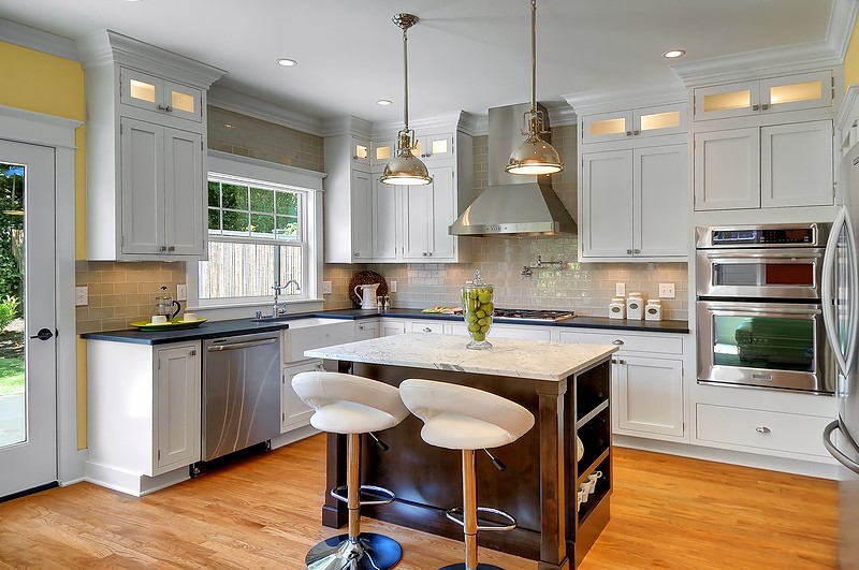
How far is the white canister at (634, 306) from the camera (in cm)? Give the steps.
Edge pixels: (635, 292), (635, 320)
Physical size: about 22.5 cm
Size in the image = 320 - 292 = 28 px
Focal length: about 600 px
Distance from the camera = focal length * physical size / size in the image = 600 * 22.5 / 28 = 482.1 cm
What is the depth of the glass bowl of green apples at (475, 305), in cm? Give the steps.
Edge pixels: (477, 270), (479, 349)
Physical size: about 38.7 cm
Size in the image = sqrt((479 - 477)^2 + (349 - 270)^2) = 79 px
Distance from the camera = focal length * physical size / size in the image = 600 * 38.7 / 79 = 293.9 cm
